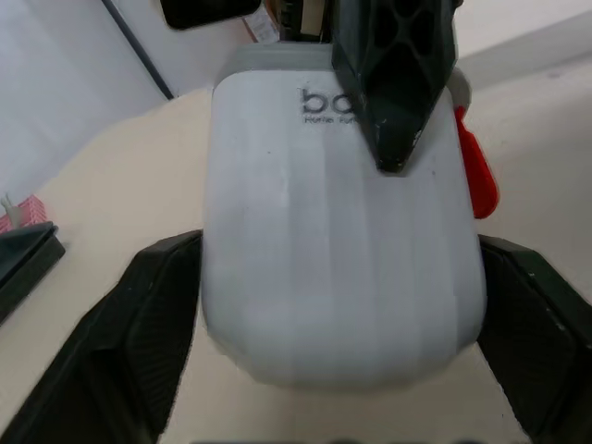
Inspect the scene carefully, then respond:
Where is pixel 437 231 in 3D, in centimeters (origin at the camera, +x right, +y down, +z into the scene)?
(2.8, 0.2, 7.4)

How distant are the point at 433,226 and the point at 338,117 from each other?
0.102ft

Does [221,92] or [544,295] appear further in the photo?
[221,92]

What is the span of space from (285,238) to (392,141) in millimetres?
29

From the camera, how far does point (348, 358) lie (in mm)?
67

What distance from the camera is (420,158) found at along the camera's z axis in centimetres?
7.7

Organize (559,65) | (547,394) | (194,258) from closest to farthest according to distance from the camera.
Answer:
(547,394) < (194,258) < (559,65)

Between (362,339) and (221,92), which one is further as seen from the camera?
(221,92)

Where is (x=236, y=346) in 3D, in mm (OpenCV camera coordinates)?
(-12, 24, 70)

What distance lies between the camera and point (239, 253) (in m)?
0.07

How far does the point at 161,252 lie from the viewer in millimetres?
78

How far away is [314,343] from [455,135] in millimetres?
55

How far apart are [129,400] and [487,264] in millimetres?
77

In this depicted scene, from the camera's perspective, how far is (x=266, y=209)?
0.242 ft

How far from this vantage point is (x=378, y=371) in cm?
6.7

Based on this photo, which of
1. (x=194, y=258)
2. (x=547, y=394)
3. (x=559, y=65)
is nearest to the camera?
(x=547, y=394)

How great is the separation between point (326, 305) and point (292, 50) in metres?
0.06

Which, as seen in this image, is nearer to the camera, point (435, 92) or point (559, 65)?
point (435, 92)

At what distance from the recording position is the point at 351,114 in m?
0.08

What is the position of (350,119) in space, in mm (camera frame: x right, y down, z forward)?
(12, -23, 80)

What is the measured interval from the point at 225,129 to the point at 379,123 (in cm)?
3.6

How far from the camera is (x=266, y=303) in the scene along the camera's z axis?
0.07 m

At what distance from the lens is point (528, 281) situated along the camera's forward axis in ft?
0.22
